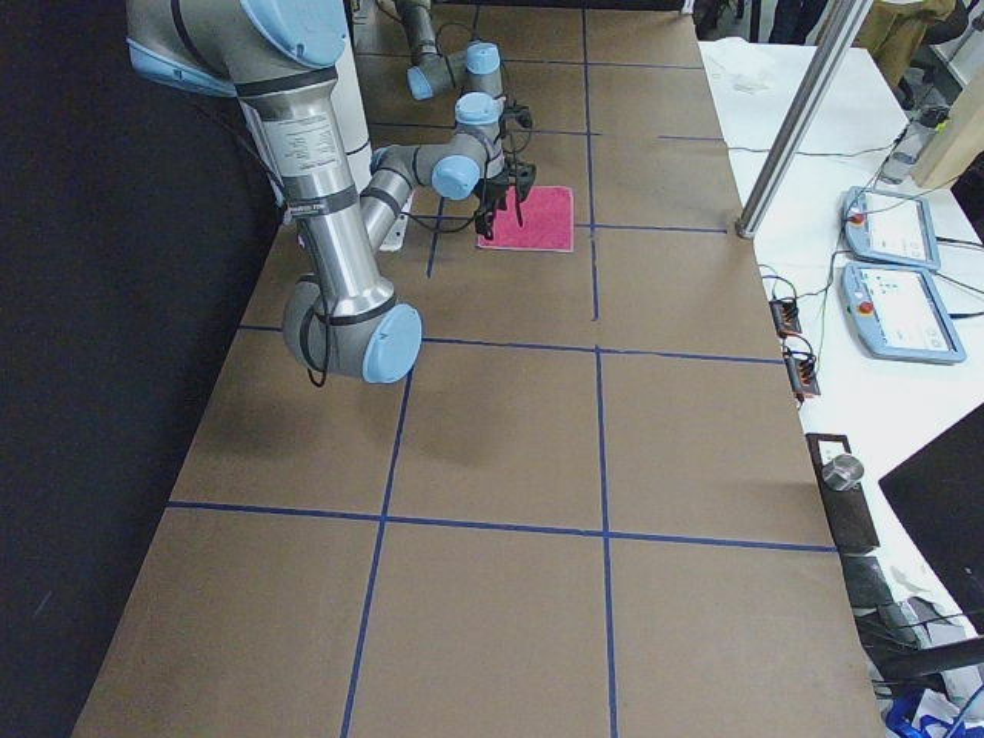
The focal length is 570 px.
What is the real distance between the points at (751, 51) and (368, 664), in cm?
241.3
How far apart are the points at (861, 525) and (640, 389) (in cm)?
46.7
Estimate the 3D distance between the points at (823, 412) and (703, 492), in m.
0.426
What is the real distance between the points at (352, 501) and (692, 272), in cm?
93.8
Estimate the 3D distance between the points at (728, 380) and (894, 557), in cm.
44.2
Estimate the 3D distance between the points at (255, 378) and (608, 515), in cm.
76.2
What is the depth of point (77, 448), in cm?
92.1
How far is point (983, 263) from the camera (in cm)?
153.2
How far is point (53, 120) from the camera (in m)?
0.789
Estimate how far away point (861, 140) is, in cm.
185.7
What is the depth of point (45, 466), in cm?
85.6
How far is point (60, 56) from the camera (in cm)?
79.0
